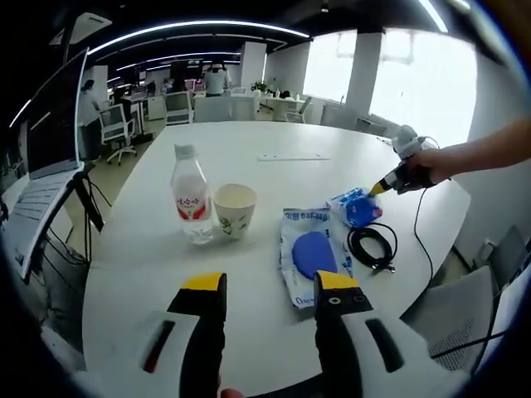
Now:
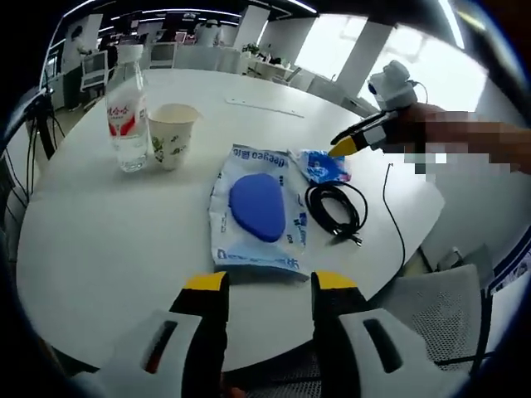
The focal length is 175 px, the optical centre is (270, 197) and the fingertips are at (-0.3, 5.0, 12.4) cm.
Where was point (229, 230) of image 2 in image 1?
[299, 282]
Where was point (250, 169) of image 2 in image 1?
[302, 229]
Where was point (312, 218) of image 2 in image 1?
[355, 259]
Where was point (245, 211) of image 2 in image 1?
[306, 265]
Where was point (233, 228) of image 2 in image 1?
[301, 280]
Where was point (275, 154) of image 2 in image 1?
[319, 211]
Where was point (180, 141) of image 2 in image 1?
[246, 219]
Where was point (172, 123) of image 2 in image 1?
[239, 208]
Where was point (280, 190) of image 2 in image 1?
[328, 241]
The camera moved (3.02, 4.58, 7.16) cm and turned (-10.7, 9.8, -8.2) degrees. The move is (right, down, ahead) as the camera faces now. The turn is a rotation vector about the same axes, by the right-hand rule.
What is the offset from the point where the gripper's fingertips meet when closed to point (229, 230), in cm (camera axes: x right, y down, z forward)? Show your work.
Same point in image 1: (299, 282)
Lens distortion: too large to triangulate
Estimated depth ≈ 18.5 cm
Right of the camera ≈ -4.5 cm
Down from the camera ≈ 3.6 cm
From the fingertips = (right, down, depth) - fingertips = (-4.5, 3.6, 18.5) - (-0.3, 5.0, 12.4) = (-4.2, -1.4, 6.1) cm
Would the fingertips close on that exact spot? no
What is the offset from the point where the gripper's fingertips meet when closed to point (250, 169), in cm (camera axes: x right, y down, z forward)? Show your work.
Same point in image 1: (302, 229)
Lens distortion: small
With the camera's turn undone = (302, 229) rotated by (10.7, -9.8, 8.2) degrees = (269, 198)
Parallax in y = 198 - 169 = 29 px
Pixels from centre = 198 - 197 = 1 px
Depth = (focal length · move down - pixels from centre · move ahead) / parallax = (175 · 4.58 - 1 · 7.16) / 29 = (801.5 - 7.16) / 29 = 794.34 / 29 = 27.4 cm
Right of the camera ≈ -3.3 cm
Down from the camera ≈ -4.4 cm
From the fingertips = (right, down, depth) - fingertips = (-3.3, -4.4, 27.4) - (-0.3, 5.0, 12.4) = (-3.0, -9.4, 15.0) cm
Would the fingertips close on that exact spot? no
